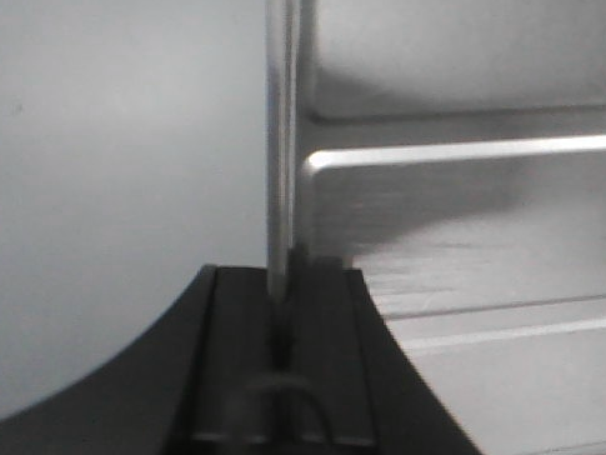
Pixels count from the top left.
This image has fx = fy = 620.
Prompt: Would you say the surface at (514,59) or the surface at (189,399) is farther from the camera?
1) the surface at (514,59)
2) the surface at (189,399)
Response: 1

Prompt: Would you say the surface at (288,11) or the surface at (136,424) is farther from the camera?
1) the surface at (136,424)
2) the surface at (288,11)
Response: 2

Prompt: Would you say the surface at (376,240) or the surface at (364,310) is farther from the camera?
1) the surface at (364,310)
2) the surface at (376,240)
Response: 2

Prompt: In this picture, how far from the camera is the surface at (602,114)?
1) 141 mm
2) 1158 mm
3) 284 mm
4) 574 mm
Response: 1

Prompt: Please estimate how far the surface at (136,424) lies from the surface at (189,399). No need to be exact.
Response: 12 mm

